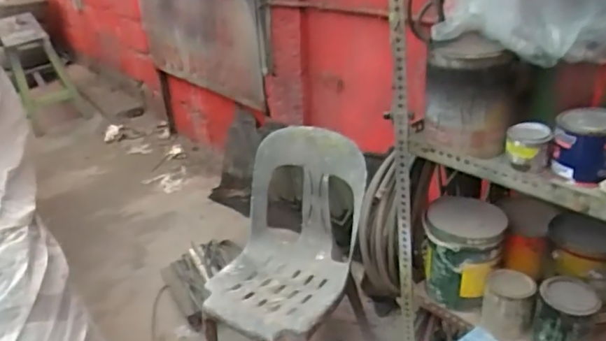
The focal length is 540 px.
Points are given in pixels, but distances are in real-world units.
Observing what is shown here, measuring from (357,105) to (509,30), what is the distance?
41.59 inches

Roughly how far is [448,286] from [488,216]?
0.187 metres

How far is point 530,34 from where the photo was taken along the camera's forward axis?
859 mm

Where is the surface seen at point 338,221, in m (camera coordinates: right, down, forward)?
(0.139, 0.202, 2.118)

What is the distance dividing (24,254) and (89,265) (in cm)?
133.8

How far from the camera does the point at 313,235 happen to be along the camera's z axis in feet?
5.271

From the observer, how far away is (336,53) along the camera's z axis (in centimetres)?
181.1

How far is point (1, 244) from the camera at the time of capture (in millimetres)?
1089

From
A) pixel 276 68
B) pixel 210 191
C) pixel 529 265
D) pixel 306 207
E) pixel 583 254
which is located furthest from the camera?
pixel 210 191

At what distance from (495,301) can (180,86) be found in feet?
6.896

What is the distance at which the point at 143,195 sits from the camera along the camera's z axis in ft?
8.586

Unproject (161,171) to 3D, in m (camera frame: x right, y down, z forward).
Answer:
(-0.739, 0.006, 2.830)

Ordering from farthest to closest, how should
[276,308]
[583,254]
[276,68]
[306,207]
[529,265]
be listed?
1. [276,68]
2. [306,207]
3. [276,308]
4. [529,265]
5. [583,254]

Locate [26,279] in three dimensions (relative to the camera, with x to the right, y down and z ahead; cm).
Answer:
(-53.6, 21.1, 104.5)

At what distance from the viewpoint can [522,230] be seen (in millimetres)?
1250

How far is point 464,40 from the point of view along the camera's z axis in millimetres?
961

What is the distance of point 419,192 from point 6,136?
119.0cm

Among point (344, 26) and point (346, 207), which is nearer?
point (344, 26)

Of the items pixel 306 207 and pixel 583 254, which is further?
pixel 306 207

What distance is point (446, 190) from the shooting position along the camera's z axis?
1296mm

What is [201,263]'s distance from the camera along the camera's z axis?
194.0cm

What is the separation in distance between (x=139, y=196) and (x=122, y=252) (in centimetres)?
40.9

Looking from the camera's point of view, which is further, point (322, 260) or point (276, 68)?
point (276, 68)
